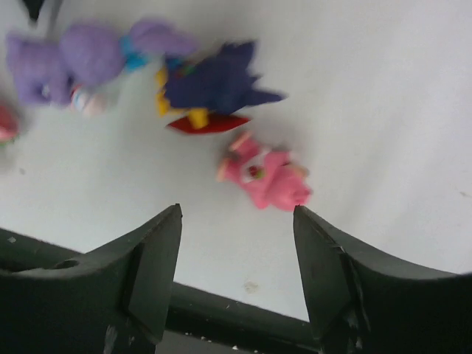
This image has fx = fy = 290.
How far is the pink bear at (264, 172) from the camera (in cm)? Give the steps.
Physical size ≈ 6.3 cm
Opposite edges: (230, 146), (304, 204)
Size in pixels = √((304 − 230)² + (204 − 146)²) = 94 px
Distance = focal length × physical size / size in pixels = 290 × 6.3 / 94 = 19.4 cm
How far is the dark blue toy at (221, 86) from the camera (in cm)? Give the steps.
Physical size ≈ 3.5 cm
Opposite edges: (213, 54), (228, 113)
Size in pixels = √((228 − 213)² + (113 − 54)²) = 61 px
Distance = focal length × physical size / size in pixels = 290 × 3.5 / 61 = 16.6 cm
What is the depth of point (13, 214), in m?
0.192
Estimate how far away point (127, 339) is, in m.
0.080
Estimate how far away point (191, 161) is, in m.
0.204
